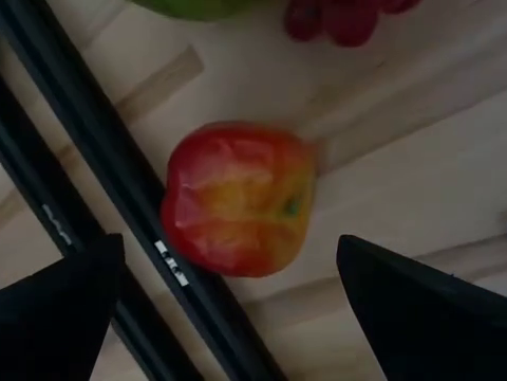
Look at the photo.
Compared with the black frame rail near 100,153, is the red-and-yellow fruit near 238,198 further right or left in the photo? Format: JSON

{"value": "right"}

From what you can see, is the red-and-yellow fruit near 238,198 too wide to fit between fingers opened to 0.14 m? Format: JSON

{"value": false}

